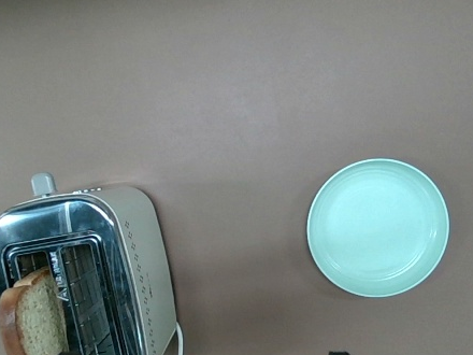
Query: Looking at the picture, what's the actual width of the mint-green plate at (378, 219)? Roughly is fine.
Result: 20 centimeters
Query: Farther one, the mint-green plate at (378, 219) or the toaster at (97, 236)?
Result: the mint-green plate
